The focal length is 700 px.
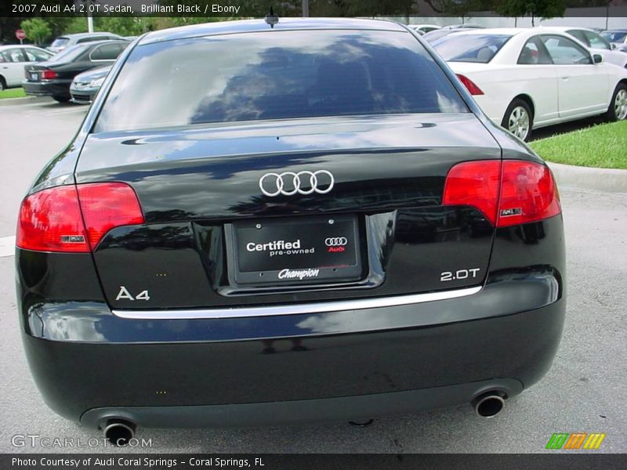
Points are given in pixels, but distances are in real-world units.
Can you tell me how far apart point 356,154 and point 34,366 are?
1.30 metres

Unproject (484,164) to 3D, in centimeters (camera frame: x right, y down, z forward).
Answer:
(58, -24, 235)

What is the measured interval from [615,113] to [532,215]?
9435 millimetres

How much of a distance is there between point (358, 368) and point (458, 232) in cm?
56

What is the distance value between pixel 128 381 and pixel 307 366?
577 millimetres

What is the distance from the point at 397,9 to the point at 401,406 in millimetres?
61472

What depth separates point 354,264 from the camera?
2260 mm

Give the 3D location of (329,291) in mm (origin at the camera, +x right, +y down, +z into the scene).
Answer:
(52, 181, 2248)

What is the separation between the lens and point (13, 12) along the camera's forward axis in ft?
200

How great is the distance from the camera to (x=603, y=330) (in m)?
3.85

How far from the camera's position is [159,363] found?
7.23 feet

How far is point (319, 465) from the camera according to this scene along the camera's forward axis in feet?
8.86

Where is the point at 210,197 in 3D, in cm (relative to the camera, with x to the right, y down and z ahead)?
(-32, -12, 219)

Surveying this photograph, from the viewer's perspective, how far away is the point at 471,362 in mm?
2320

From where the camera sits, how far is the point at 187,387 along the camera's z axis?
2.24m

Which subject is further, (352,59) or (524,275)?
(352,59)

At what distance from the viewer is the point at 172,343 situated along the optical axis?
2.19m

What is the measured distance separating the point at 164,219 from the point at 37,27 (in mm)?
58878

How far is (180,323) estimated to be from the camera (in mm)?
2203

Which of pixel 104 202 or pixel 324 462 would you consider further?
pixel 324 462

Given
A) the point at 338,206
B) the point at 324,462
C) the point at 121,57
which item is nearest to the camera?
the point at 338,206

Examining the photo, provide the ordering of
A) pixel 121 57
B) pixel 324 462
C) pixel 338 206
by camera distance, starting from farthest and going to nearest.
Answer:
pixel 121 57 > pixel 324 462 > pixel 338 206
